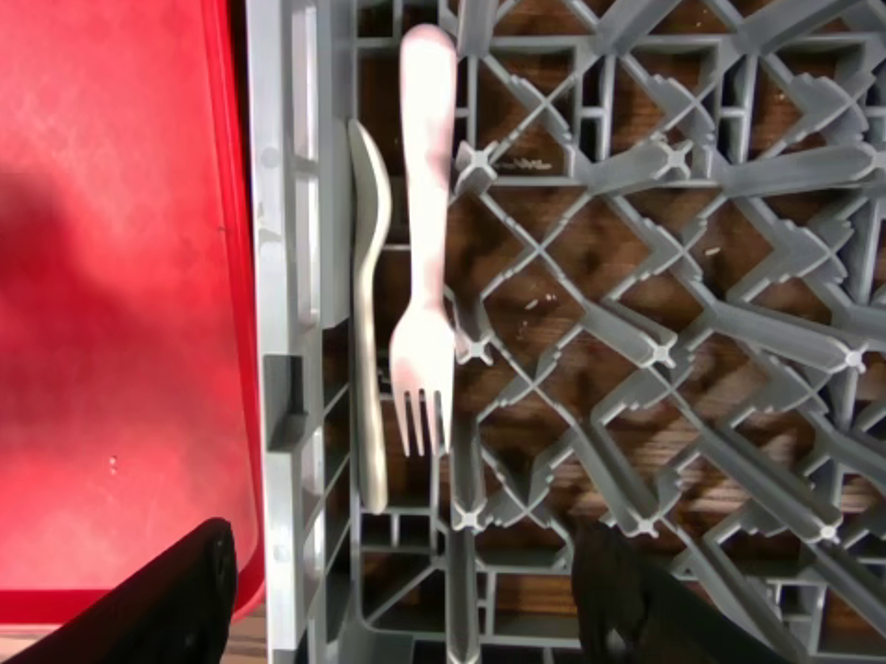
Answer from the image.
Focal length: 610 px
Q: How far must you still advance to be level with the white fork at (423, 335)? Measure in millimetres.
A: 131 millimetres ahead.
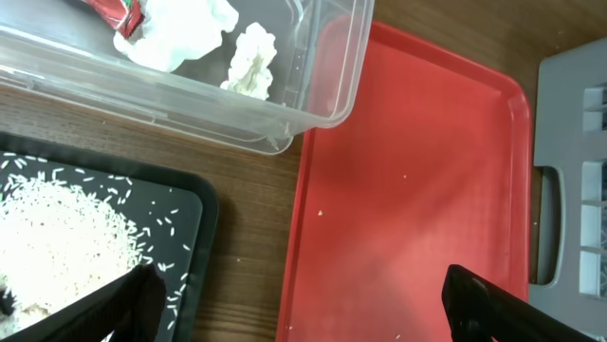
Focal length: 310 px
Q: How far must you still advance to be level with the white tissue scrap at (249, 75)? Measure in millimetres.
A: 195 millimetres ahead.
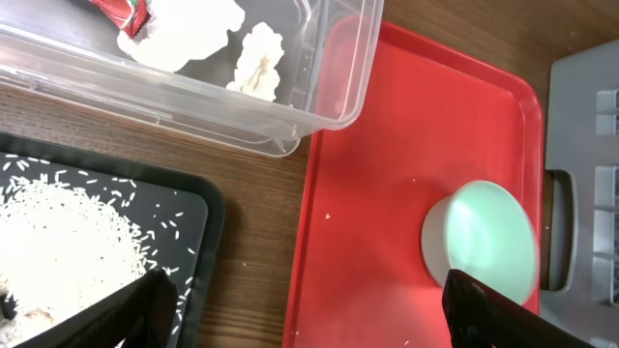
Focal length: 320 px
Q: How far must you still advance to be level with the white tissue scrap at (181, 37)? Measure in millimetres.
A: 186 millimetres ahead.
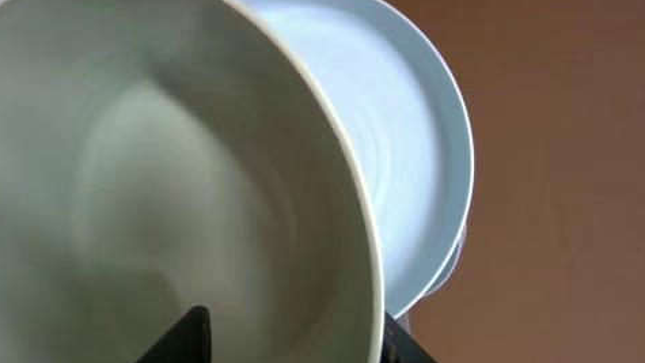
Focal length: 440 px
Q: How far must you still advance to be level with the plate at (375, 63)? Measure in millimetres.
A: 150 millimetres ahead.
